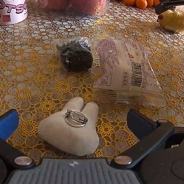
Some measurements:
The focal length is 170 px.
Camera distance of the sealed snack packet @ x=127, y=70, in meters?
0.166 meters.
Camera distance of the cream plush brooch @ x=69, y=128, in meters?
0.127 meters.
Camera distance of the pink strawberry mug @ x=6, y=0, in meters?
0.296 meters.
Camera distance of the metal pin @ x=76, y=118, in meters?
0.133 meters.
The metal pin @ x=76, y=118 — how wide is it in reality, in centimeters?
1.8 centimeters.
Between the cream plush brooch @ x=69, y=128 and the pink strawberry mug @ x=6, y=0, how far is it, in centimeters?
27.9 centimeters.
